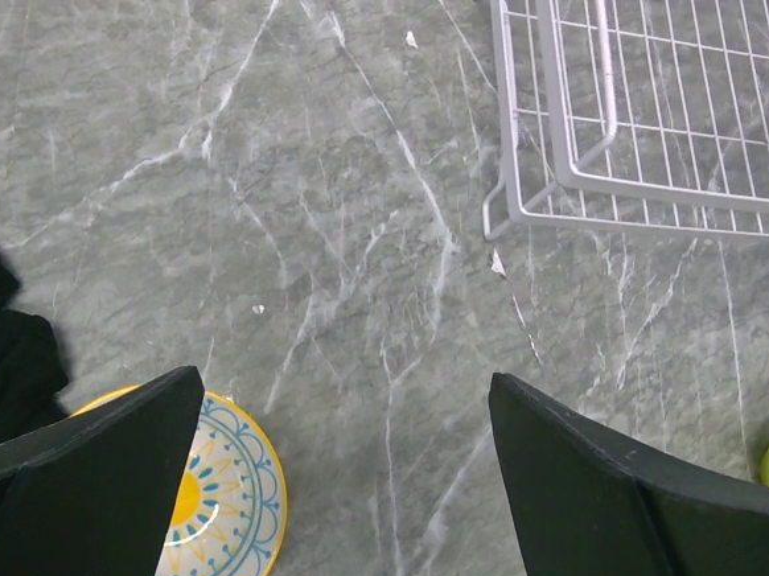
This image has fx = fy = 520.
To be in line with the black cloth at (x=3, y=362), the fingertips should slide 185 mm left.
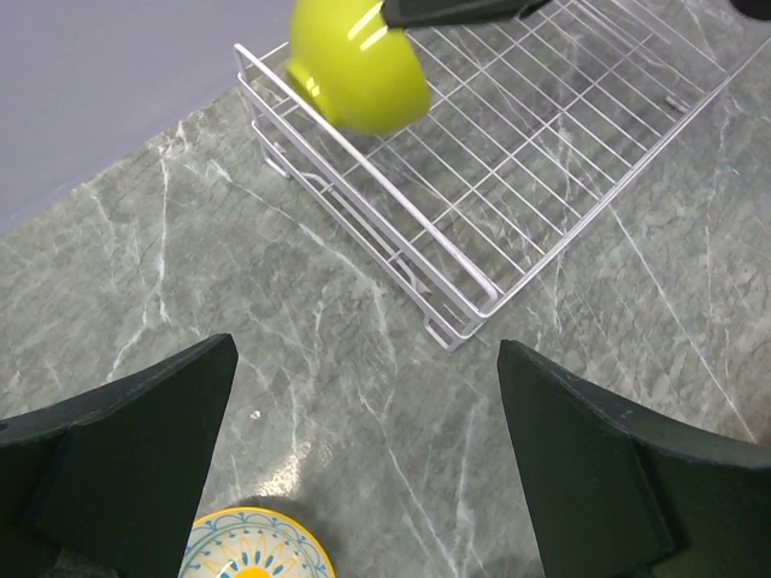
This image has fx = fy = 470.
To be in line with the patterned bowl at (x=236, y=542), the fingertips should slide 98 mm left.
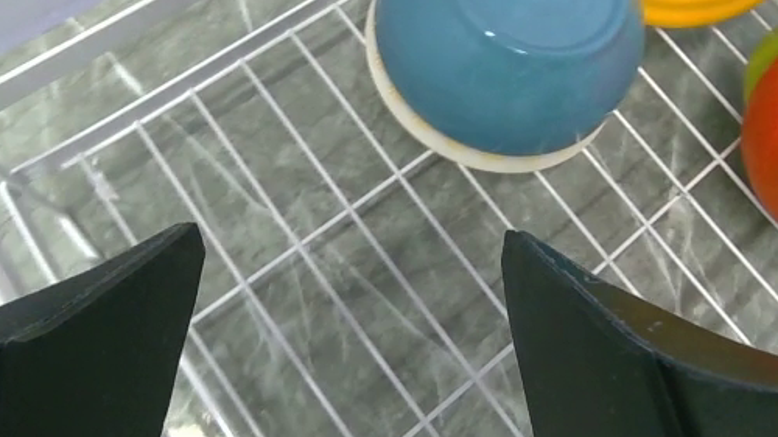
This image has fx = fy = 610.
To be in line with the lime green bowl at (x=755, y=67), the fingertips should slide 186 mm right.
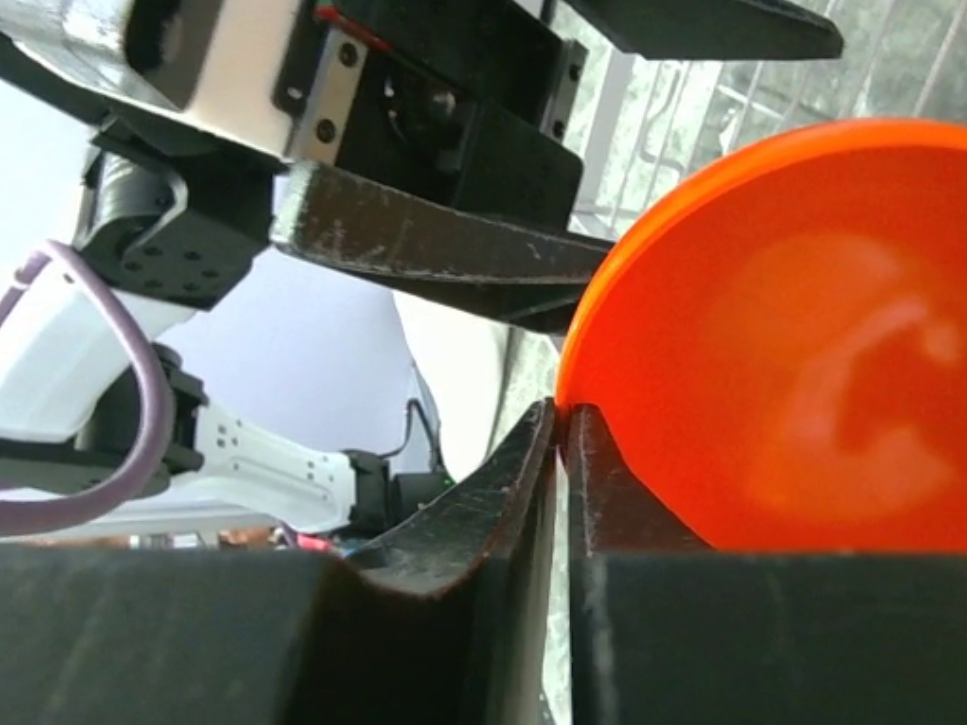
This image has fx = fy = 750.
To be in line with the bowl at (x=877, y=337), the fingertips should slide 65 mm right.
